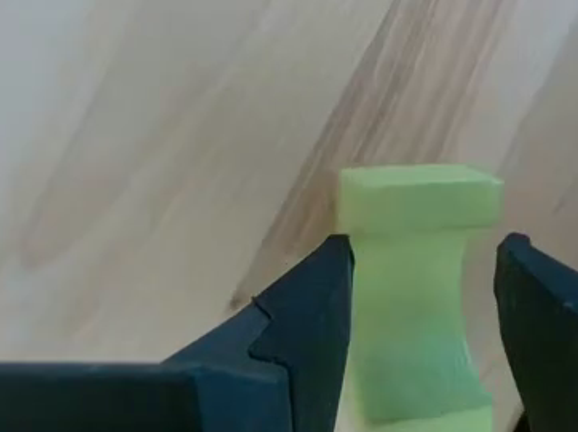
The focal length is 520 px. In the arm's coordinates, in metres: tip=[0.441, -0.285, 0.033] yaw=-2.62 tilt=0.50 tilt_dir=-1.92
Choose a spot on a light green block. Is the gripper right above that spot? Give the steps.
Light green block: at (412, 295)
Where the gripper would land: (408, 261)
Error right in the image ≈ 0.002 m
Error up in the image ≈ -0.008 m
Image right, in the arm's axes = (cos(yaw), sin(yaw)) = (cos(-2.62), sin(-2.62)) = (-0.867, -0.498)
Image up, in the arm's axes = (-sin(yaw), cos(yaw)) = (0.498, -0.867)
Move = error right × image right + error up × image up = 0.002 × (-0.867, -0.498) + (-0.008) × (0.498, -0.867) = (-0.006, 0.006) m
Goal = tip + move = (0.441, -0.285) + (-0.006, 0.006) = (0.435, -0.279) m
Distance to move = √((-0.006)² + 0.006²) = 0.008 m
Lined up (within 0.02 m)? 0.008 < 0.02, so yes
